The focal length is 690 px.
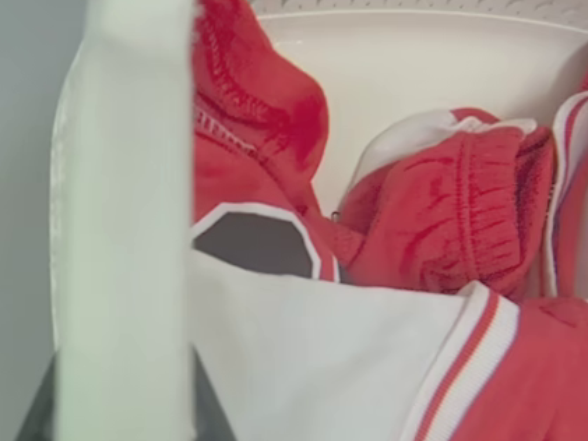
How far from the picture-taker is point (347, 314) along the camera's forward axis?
198 mm

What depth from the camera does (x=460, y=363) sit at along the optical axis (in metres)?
0.20

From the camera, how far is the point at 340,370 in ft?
0.63

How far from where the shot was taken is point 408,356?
0.20m

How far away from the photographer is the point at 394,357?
0.20 meters

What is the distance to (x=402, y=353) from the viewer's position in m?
0.20
